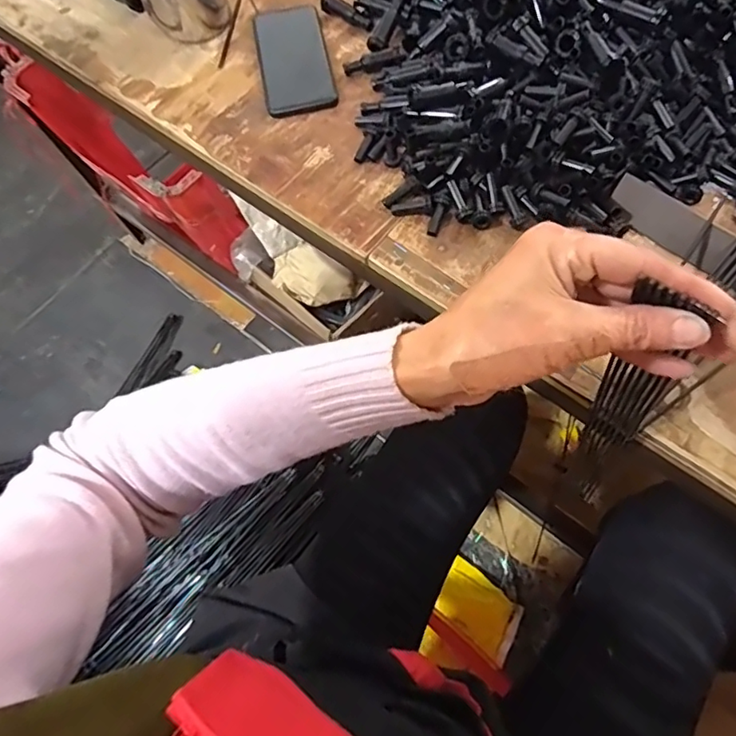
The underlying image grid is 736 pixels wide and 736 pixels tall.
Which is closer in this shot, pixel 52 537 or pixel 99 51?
pixel 52 537

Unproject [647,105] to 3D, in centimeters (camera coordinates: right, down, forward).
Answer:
(25.6, -23.9, 46.8)

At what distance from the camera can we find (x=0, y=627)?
26.9 cm

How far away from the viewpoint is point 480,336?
0.25m

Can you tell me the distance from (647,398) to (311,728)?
31.1 centimetres

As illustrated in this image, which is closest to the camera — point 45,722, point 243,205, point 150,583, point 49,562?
point 45,722

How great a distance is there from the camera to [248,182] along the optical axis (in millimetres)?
544

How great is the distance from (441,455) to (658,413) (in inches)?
7.54

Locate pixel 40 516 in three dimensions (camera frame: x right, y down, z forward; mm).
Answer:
(-165, 73, 312)

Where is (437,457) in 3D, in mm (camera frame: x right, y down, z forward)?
(65, 80, 521)

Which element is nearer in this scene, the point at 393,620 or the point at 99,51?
the point at 393,620

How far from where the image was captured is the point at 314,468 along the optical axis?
3.447ft

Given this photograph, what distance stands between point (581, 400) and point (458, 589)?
717 mm

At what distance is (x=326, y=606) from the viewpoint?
1.637ft

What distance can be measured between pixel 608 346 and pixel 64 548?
28.3cm

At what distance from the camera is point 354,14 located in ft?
1.96

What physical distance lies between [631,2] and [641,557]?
19.38 inches

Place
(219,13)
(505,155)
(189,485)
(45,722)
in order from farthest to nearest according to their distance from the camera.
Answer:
(219,13) → (505,155) → (189,485) → (45,722)

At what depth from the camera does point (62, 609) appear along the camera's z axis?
29.1 cm

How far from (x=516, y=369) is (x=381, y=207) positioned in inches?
12.39

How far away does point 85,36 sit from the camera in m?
0.65

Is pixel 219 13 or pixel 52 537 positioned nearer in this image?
pixel 52 537

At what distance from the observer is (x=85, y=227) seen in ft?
4.71
